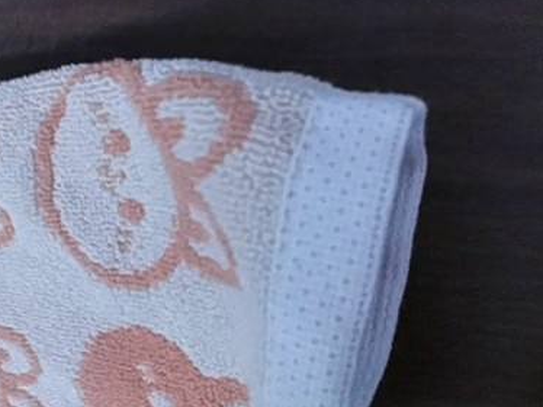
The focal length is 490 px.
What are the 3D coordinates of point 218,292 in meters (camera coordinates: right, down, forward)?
(-0.010, 0.017, 0.093)

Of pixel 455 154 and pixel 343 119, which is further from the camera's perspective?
pixel 455 154

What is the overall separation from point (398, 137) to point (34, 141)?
0.077m

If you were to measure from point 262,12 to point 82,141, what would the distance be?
2.04 inches

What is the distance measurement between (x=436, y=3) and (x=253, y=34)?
0.044 m

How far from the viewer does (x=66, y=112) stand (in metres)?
0.098

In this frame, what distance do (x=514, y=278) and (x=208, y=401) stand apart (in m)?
0.075

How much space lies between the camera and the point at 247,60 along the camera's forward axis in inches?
4.48

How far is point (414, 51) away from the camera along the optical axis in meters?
0.107

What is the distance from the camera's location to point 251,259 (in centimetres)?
9.1

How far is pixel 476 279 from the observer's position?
0.107 m

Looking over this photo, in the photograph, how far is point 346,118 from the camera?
0.085 metres

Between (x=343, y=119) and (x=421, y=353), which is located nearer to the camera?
(x=343, y=119)

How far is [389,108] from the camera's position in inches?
3.38

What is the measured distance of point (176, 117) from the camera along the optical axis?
0.303ft

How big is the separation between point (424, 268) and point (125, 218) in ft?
0.220

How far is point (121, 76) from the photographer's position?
95mm

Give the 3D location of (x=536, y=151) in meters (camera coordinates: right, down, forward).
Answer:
(0.061, -0.012, 0.103)

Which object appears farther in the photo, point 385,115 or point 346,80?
point 346,80

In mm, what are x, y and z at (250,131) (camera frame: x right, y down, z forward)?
(-4, -13, 89)

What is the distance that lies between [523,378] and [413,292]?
1.48 inches
